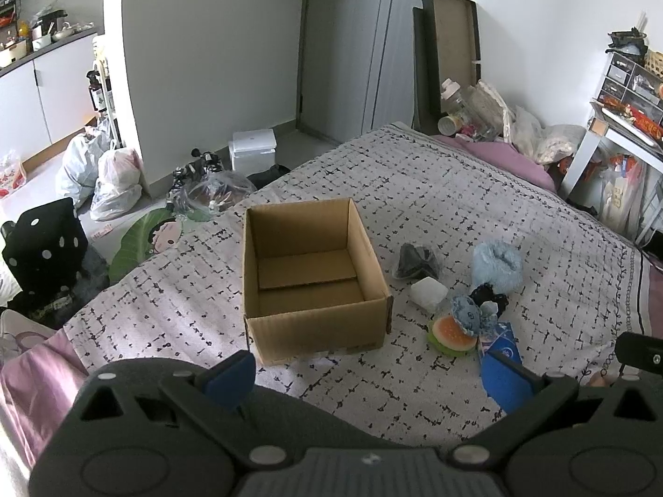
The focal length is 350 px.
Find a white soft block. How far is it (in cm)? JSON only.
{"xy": [428, 292], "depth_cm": 45.5}
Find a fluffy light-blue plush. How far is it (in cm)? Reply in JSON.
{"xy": [495, 265], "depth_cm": 45.5}
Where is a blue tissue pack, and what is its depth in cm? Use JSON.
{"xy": [504, 340], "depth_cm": 41.8}
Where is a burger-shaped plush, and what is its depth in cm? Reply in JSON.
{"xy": [451, 334], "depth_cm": 41.3}
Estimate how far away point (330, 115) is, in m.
1.657
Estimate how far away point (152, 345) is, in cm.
38.2
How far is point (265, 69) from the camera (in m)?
1.423
